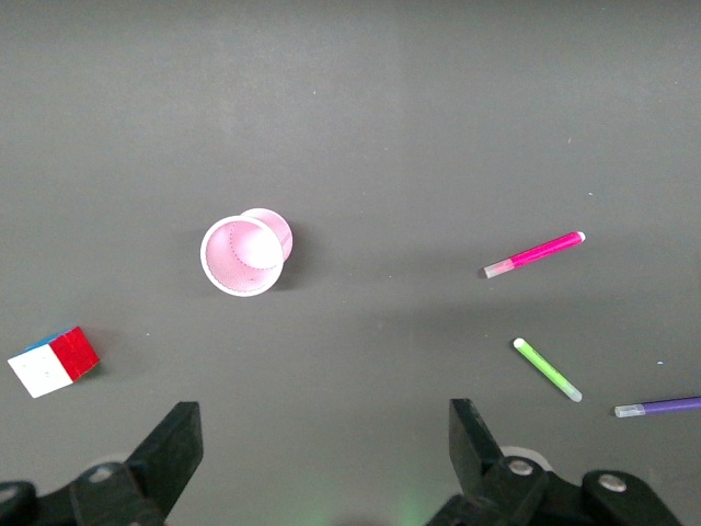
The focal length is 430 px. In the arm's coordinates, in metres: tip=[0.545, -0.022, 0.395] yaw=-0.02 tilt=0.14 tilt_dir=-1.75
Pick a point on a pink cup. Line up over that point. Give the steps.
Pink cup: at (245, 255)
Spot straight below the gripper: (352, 247)
Error right in the image ≈ -0.138 m
Error up in the image ≈ -0.008 m
Image right, in the arm's axes = (cos(yaw), sin(yaw)) = (cos(-0.02), sin(-0.02)) = (1.000, -0.020)
Image up, in the arm's axes = (-sin(yaw), cos(yaw)) = (0.020, 1.000)
Move = error right × image right + error up × image up = -0.138 × (1.000, -0.020) + (-0.008) × (0.020, 1.000) = (-0.138, -0.005) m
Target = tip + move = (0.545, -0.022) + (-0.138, -0.005) = (0.407, -0.027) m
Distance to move = √((-0.138)² + (-0.005)²) = 0.138 m
Lined up before moving (within 0.02 m)? 0.138 ≥ 0.02, so no
